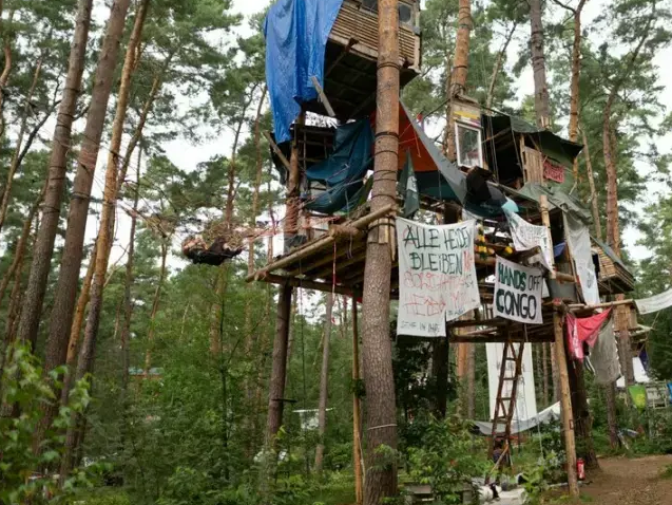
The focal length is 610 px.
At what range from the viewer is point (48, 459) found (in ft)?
9.22

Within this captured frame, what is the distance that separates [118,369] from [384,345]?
73.3ft

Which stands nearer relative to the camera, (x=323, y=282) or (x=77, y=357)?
(x=323, y=282)

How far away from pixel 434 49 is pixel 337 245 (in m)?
16.1

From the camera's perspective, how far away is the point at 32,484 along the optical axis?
114 inches

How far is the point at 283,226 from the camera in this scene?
9.80 metres

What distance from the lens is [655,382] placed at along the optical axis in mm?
23066

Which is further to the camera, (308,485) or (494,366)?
(494,366)

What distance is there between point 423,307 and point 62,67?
1651 cm

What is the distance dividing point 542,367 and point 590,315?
717 inches

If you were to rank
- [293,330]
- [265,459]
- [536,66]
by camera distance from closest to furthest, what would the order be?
[265,459], [536,66], [293,330]

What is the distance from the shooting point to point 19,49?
18.9 m

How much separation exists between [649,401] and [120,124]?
67.2ft

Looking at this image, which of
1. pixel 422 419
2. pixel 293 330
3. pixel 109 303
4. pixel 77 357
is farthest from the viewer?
pixel 109 303

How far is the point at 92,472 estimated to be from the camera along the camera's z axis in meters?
3.10

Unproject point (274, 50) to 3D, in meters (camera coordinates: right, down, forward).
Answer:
(-1.10, -3.65, 10.97)

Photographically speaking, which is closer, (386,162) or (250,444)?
(386,162)

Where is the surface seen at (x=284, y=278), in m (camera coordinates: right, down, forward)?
(-0.89, 0.45, 10.61)

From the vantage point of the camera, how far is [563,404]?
10935 millimetres

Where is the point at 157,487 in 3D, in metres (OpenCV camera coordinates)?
(-2.46, 3.25, 8.62)

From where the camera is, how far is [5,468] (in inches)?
109

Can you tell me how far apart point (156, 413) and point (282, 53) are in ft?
20.8

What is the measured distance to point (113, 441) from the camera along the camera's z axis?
890cm
